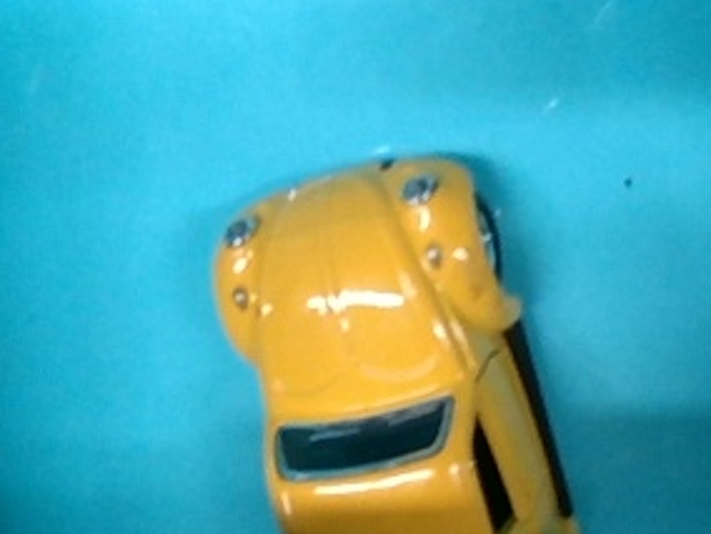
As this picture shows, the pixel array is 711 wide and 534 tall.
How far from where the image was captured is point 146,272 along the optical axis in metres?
0.181

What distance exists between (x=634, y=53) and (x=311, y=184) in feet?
0.179

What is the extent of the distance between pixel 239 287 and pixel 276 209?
1.4 centimetres

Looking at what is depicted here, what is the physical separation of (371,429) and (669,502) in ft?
0.202

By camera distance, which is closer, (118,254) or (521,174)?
(521,174)

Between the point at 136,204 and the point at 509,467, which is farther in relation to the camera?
the point at 136,204

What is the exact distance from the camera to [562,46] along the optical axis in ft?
0.488

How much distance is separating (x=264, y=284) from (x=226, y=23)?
0.044 m

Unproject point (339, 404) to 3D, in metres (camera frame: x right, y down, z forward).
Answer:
(-0.002, 0.021, 0.149)

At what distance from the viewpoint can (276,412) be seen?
0.153 metres

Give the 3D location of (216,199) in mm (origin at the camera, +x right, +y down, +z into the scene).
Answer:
(-23, -12, 173)

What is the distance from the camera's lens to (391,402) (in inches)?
5.75

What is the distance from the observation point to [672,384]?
0.162 meters

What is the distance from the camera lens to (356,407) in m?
0.148

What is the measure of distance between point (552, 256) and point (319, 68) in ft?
0.161

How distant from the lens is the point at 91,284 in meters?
0.185

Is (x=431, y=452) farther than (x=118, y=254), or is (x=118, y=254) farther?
(x=118, y=254)

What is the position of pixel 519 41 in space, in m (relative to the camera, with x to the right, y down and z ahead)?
(0.026, -0.035, 0.150)

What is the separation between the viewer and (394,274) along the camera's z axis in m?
0.145

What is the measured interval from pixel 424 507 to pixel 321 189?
5.1 centimetres

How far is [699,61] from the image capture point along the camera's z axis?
14.4 cm
